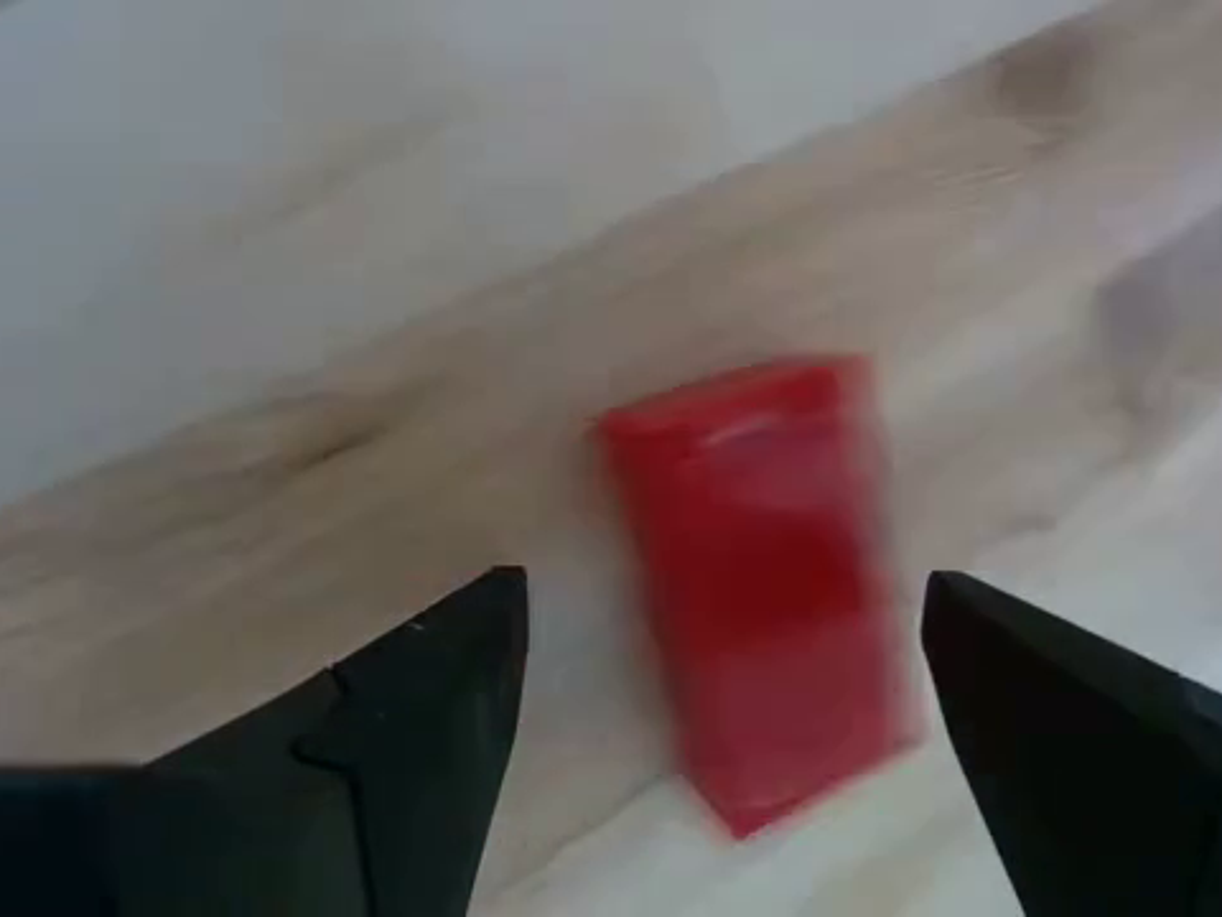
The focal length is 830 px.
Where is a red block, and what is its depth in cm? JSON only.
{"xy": [742, 454], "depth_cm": 11.2}
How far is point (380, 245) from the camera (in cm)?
10.2
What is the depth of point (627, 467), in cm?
11.4
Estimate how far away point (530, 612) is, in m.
0.117
